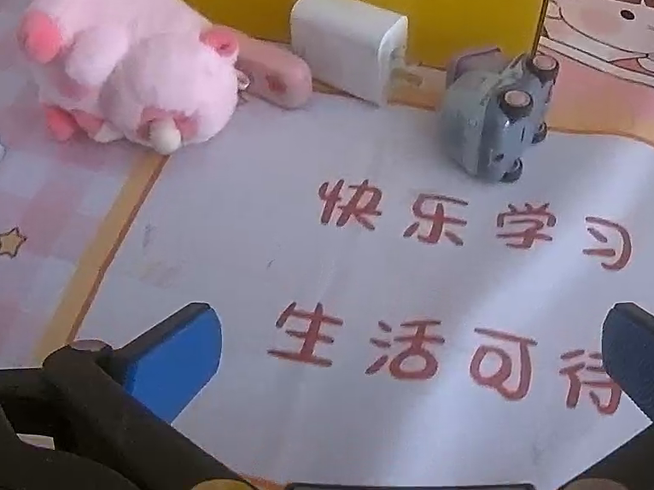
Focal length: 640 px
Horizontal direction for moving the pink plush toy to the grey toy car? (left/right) Right
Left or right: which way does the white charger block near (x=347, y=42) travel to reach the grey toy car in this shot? Right
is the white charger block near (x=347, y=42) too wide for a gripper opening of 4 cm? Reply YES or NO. YES
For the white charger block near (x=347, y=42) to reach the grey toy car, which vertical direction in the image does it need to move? Down
